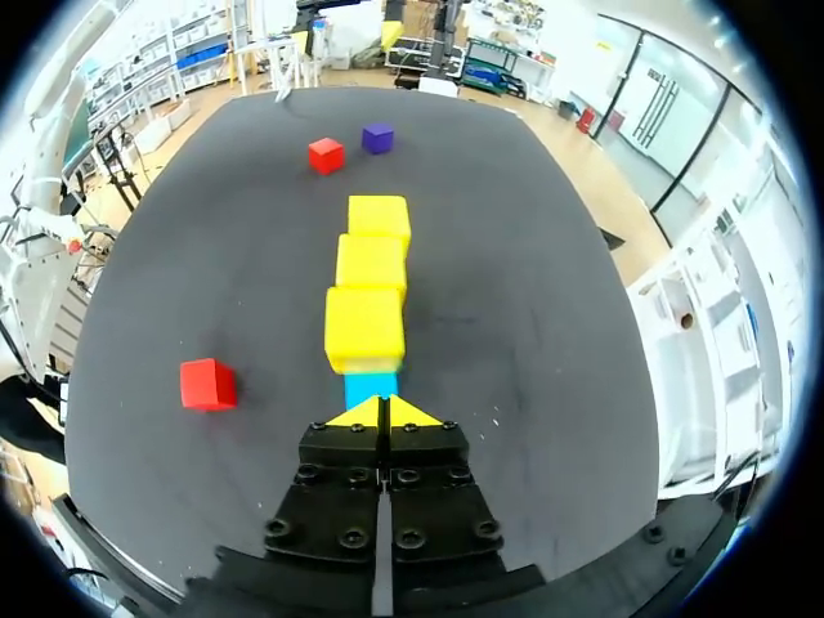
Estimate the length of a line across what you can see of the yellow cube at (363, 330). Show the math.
Actual span ≈ 3.2 cm
Endpoints: (325, 330), (402, 330)
Span in pixels = 402 − 325 = 77 px
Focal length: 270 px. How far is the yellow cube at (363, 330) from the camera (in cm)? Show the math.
Distance = focal length × actual span ÷ span in pixels = 270 × 3.2 ÷ 77 = 11.2 cm
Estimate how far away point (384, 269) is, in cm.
12.1
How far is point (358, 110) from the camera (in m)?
0.38
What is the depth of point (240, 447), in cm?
14.6
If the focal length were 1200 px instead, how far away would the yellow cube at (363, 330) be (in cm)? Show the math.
Distance = focal length × actual span ÷ span in pixels = 1200 × 3.2 ÷ 77 = 49.9 cm
